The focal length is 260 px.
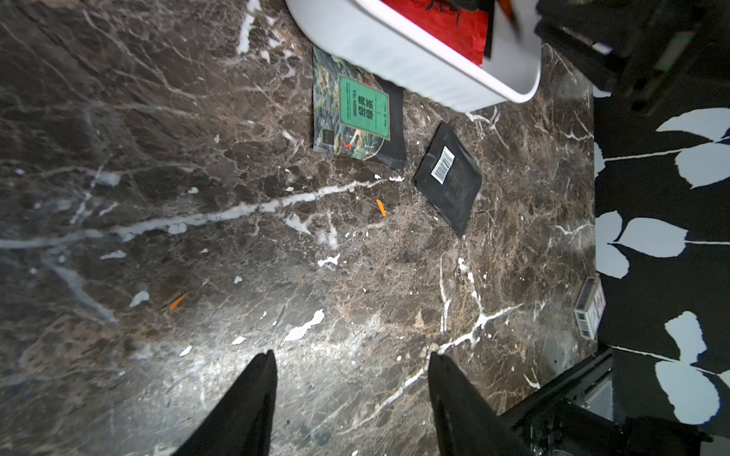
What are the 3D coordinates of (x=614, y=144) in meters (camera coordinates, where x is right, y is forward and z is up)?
(0.579, 0.575, 0.163)

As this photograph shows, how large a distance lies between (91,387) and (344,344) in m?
0.135

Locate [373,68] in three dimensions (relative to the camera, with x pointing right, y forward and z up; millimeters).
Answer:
(12, 196, 110)

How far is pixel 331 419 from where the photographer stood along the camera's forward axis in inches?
7.26

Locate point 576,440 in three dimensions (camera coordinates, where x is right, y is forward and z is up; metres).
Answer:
(0.293, 0.343, -0.275)

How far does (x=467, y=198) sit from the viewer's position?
27.8 cm

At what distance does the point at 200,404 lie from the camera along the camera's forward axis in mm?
139

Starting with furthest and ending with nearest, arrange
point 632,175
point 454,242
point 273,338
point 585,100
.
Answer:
1. point 632,175
2. point 585,100
3. point 454,242
4. point 273,338

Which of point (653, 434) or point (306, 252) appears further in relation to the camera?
point (653, 434)

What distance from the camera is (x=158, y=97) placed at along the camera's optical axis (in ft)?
0.438

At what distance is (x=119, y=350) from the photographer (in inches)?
4.81

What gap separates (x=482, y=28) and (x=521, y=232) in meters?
0.248

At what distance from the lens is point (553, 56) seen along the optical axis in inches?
16.87

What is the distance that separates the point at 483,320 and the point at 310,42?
309mm

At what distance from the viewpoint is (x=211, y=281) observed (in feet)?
0.473

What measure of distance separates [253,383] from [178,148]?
0.395ft

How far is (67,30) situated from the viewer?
0.380 feet

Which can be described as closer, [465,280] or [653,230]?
[465,280]

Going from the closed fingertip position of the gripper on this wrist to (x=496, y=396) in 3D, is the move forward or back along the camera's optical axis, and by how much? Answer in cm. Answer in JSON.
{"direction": "back", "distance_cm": 2.3}

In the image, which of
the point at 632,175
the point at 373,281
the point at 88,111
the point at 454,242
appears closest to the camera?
the point at 88,111

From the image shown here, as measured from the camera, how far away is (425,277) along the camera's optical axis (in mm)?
243

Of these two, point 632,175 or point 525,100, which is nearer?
point 525,100

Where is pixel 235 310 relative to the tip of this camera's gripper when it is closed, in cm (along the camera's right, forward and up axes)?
(-7.3, 5.6, 0.2)

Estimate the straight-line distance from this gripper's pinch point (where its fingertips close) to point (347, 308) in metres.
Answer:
0.099

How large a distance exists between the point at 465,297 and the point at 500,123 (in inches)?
8.36

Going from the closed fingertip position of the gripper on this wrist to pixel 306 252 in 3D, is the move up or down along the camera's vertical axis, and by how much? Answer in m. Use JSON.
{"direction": "up", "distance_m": 0.031}

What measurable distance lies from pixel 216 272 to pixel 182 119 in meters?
0.081
